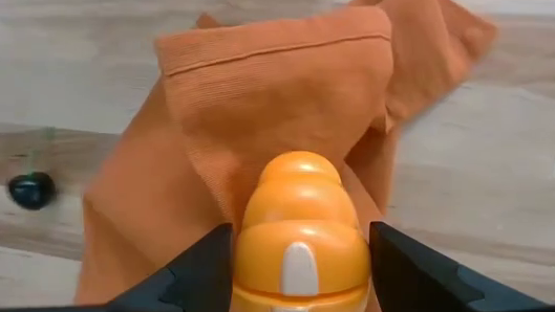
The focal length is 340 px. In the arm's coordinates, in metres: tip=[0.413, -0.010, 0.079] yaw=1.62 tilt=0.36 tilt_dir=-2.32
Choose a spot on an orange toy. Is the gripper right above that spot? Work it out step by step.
Orange toy: pixel (302, 269)
Spot straight below the gripper: (306, 236)
Offset right in the picture: about 0.002 m
Offset up in the picture: about -0.003 m
Picture right, in the arm's axes = (cos(yaw), sin(yaw)) = (cos(1.62), sin(1.62)) = (-0.049, 0.999)
Picture up, in the arm's axes = (-sin(yaw), cos(yaw)) = (-0.999, -0.049)
Move = offset right * picture right + offset up * picture up = 0.002 * (-0.049, 0.999) + (-0.003) * (-0.999, -0.049) = (0.003, 0.002) m
Target = tip + move = (0.413, -0.010) + (0.003, 0.002) = (0.416, -0.008) m
Distance to move = sqrt(0.003^2 + 0.002^2) = 0.004 m
Lined up (within 0.02 m)? 0.004 < 0.02, so yes
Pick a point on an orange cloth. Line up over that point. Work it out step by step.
Orange cloth: pixel (312, 84)
Spot straight below the gripper: (306, 236)
Offset right in the picture: about -0.003 m
Offset up in the picture: about 0.052 m
Picture right, in the arm's axes = (cos(yaw), sin(yaw)) = (cos(1.62), sin(1.62)) = (-0.049, 0.999)
Picture up, in the arm's axes = (-sin(yaw), cos(yaw)) = (-0.999, -0.049)
Move = offset right * picture right + offset up * picture up = -0.003 * (-0.049, 0.999) + 0.052 * (-0.999, -0.049) = (-0.052, -0.006) m
Target = tip + move = (0.413, -0.010) + (-0.052, -0.006) = (0.361, -0.016) m
Distance to move = sqrt((-0.052)^2 + (-0.006)^2) = 0.052 m
Lined up before moving (within 0.02 m)? 0.052 >= 0.02, so no
